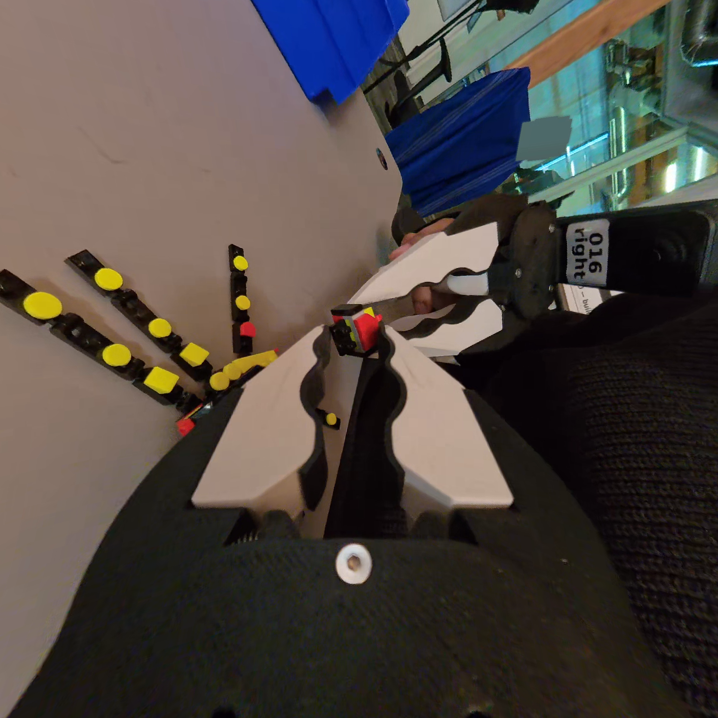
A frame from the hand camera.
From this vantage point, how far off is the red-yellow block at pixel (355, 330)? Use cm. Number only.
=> 14.1
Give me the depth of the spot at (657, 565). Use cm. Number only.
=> 12.5
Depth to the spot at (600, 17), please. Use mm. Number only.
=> 1772
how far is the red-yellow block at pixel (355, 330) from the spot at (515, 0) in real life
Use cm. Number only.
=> 162.1
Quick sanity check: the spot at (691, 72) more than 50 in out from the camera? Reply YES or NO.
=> YES
